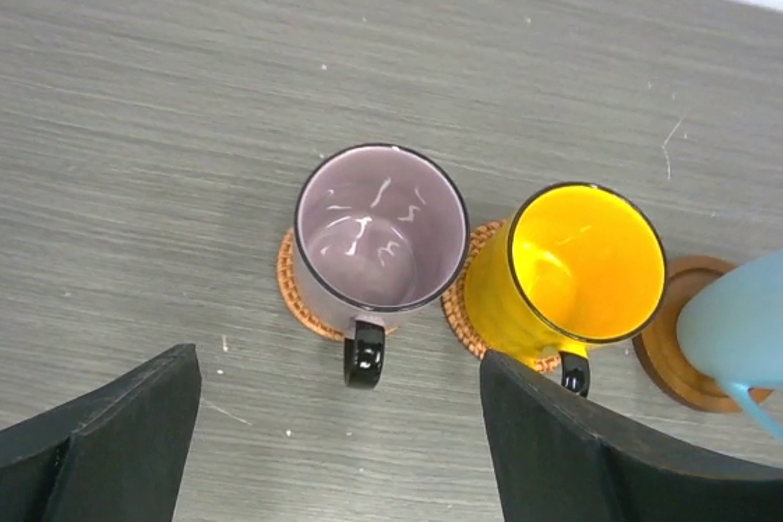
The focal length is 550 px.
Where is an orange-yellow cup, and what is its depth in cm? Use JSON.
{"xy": [567, 279], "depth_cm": 35.7}
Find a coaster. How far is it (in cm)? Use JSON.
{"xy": [658, 349], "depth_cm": 36.2}
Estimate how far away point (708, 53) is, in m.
0.45
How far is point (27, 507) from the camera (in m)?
0.07
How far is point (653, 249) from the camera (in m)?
0.28
